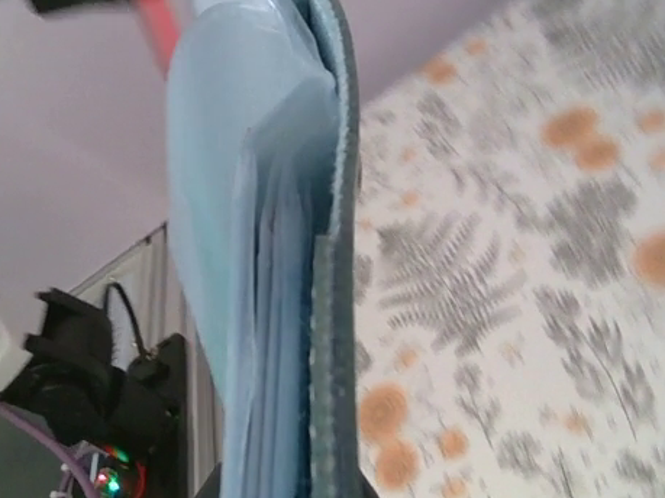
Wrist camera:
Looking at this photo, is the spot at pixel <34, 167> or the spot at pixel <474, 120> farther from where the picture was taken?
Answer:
spot at pixel <34, 167>
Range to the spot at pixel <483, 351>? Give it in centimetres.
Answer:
39.6
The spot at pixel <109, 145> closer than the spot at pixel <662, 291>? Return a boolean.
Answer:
false
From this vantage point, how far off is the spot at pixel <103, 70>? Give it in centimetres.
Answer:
62.8
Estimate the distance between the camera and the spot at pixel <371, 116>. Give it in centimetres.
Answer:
64.3
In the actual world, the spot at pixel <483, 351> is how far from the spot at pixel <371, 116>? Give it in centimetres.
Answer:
32.2
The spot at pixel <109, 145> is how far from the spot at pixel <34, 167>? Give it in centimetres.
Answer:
9.1
